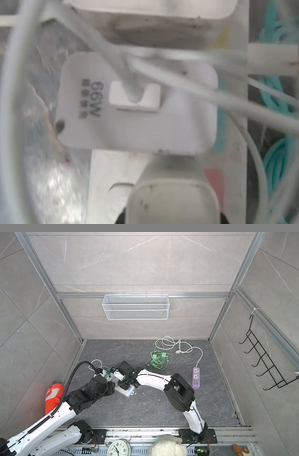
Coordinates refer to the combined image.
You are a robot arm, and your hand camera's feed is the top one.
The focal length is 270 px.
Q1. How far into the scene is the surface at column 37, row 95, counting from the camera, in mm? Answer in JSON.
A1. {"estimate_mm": 175}

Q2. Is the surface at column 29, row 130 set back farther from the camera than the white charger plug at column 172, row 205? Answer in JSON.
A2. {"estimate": true}

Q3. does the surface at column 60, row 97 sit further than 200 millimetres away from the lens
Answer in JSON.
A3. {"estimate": false}

